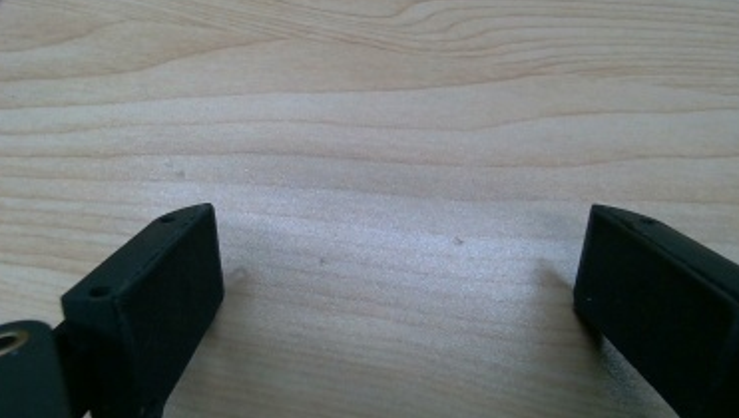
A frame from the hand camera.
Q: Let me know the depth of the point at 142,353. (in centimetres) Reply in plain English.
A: The depth of the point at 142,353 is 6.2 centimetres.
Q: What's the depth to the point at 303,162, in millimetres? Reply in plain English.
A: Along the camera's viewing axis, the point at 303,162 is 118 millimetres out.
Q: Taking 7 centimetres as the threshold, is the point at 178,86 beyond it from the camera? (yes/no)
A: Yes.
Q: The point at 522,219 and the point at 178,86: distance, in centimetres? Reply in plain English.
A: Going straight from the point at 522,219 to the point at 178,86 covers 10.7 centimetres.
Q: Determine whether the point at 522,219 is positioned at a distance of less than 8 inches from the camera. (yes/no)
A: Yes.
